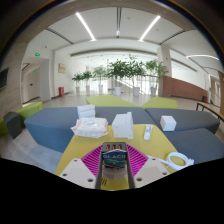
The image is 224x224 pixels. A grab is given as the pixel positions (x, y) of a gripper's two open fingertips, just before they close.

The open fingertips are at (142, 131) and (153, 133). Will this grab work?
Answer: Yes

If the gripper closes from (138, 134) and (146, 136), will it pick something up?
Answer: No

